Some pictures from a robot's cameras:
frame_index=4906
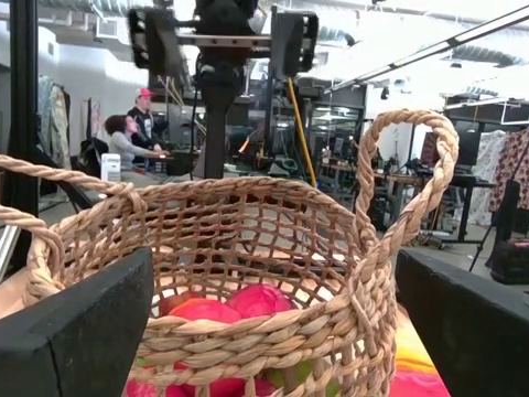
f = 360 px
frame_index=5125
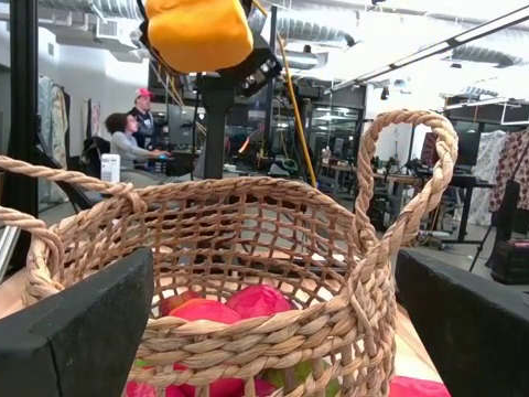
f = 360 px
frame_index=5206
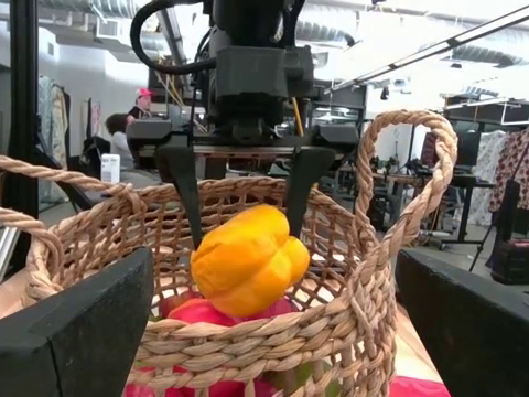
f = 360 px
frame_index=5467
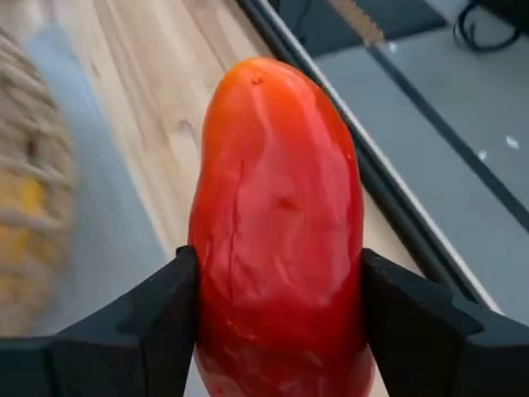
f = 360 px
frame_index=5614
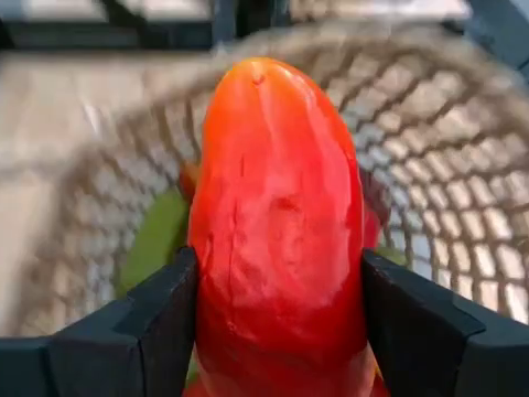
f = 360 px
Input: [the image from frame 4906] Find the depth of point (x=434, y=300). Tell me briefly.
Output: I'd say 9 centimetres.
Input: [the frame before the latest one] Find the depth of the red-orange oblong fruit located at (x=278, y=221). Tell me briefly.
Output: I'd estimate 9 centimetres.
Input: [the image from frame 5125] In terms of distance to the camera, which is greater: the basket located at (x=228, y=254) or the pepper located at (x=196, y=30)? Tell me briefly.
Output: That would be the basket.
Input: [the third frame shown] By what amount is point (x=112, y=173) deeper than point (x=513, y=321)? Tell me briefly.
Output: That's about 327 centimetres.
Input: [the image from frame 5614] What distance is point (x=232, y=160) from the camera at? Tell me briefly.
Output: Somewhere near 10 centimetres.
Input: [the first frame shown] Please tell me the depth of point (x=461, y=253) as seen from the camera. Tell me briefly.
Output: The camera is 439 centimetres from point (x=461, y=253).
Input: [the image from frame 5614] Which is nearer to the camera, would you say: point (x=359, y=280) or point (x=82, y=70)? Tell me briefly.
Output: That would be point (x=359, y=280).
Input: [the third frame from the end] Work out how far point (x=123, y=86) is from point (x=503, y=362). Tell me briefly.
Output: Close to 604 centimetres.
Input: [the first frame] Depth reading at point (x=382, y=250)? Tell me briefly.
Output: Maybe 16 centimetres.
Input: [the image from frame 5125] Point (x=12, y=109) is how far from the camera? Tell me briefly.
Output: 63 centimetres or so.
